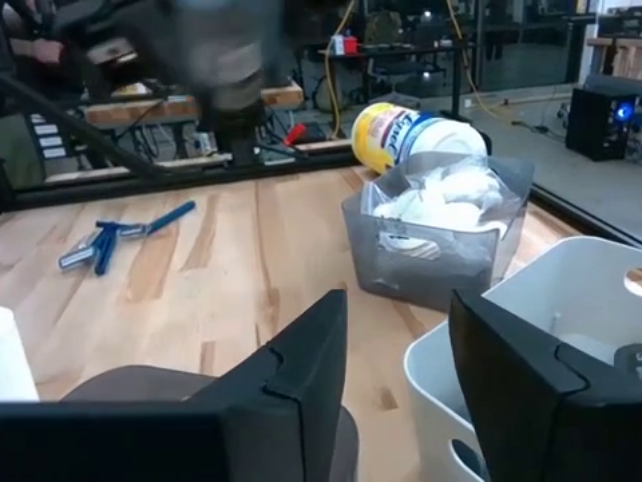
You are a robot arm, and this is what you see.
For the fingertips to be even with the white bin near (569, 293), the arm must advance 7 inches.
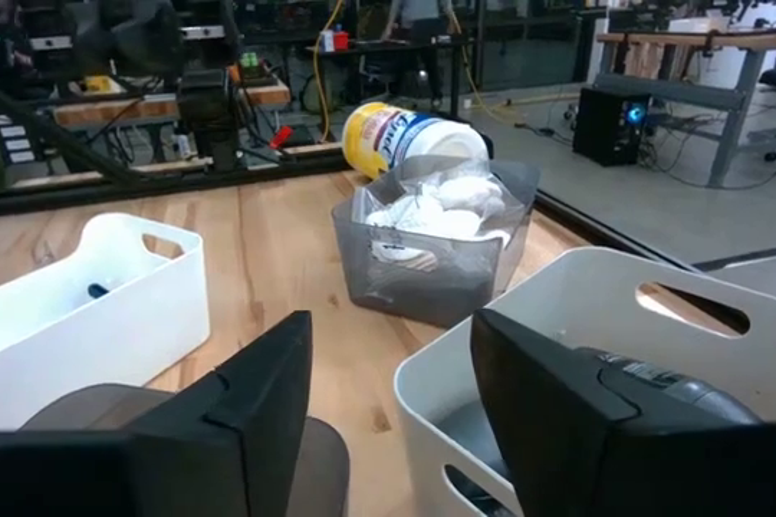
For the fingertips to be even with the white bin near (32, 342), the arm must advance 5 inches.
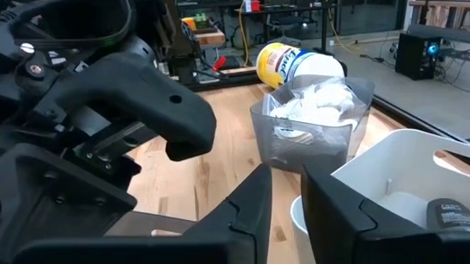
For the fingertips to be even with the white bin near (396, 167), the arm must advance 7 inches.
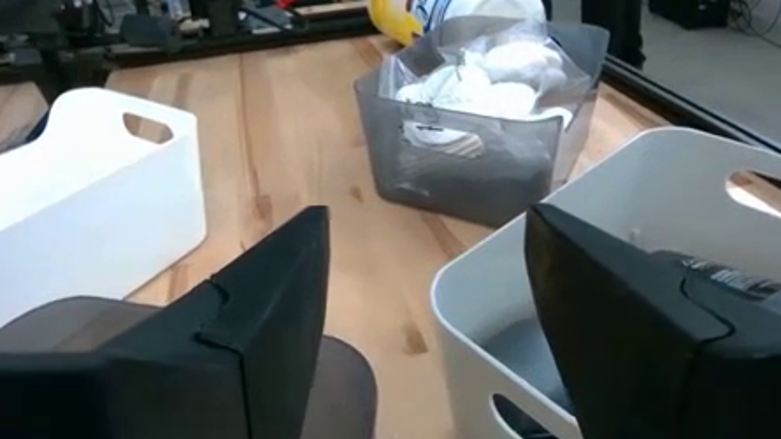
For the fingertips to be even with the white bin near (652, 195), the arm must advance 7 inches.
